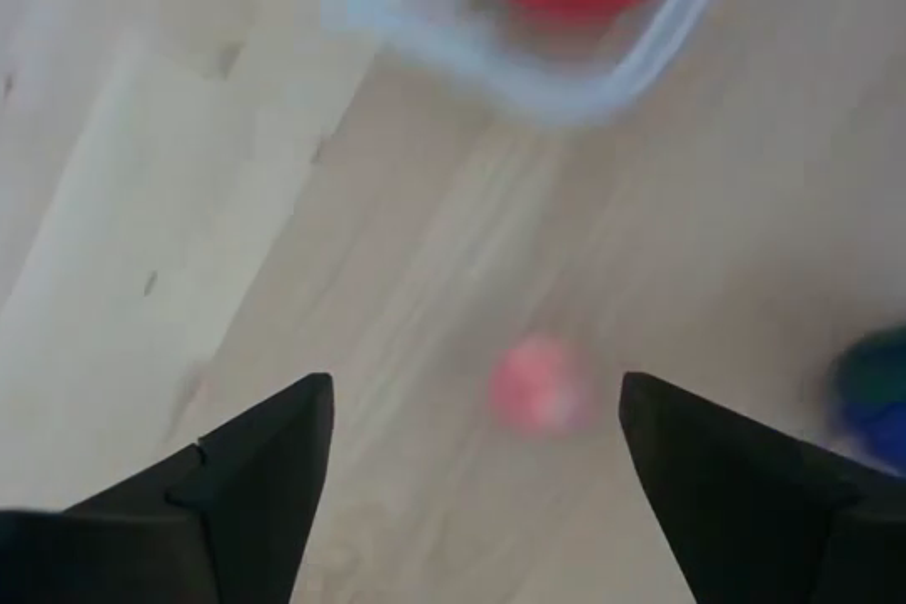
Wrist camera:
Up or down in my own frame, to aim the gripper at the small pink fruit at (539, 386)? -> down
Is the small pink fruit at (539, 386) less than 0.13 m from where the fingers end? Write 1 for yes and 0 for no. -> 1
